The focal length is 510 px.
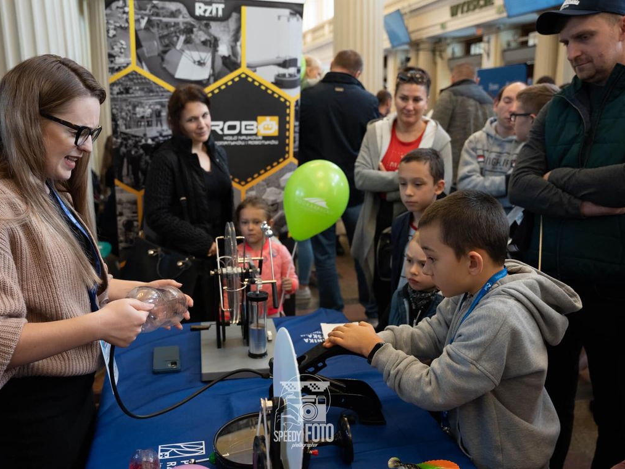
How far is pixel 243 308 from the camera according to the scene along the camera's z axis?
1667mm

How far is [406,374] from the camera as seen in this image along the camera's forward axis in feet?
3.93

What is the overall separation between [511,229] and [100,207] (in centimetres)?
357

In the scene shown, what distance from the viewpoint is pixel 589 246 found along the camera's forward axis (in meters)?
1.69

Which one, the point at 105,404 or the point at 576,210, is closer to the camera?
the point at 105,404

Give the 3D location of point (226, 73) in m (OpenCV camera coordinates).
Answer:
(-0.57, -1.06, 3.36)

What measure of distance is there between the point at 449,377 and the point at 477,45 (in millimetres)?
12363

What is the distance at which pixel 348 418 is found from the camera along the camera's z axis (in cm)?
125

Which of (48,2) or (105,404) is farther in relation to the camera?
(48,2)

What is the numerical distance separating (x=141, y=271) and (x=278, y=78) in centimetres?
164

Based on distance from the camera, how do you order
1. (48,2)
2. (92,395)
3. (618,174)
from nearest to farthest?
1. (92,395)
2. (618,174)
3. (48,2)

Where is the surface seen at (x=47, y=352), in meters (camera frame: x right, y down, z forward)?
(-0.54, 0.24, 1.03)

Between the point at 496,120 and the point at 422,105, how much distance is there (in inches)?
18.8

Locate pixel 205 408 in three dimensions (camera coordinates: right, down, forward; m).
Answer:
(-0.28, 0.45, 1.34)

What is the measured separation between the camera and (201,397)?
1.39 metres

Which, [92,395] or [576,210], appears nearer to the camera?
[92,395]

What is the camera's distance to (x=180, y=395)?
1.41 metres

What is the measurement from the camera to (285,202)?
2.98 meters

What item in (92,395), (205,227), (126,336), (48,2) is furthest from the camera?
(205,227)

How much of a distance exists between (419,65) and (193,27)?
36.1 feet

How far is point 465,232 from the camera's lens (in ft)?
4.13

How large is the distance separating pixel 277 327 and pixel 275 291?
270 millimetres

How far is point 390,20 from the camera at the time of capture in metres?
13.0
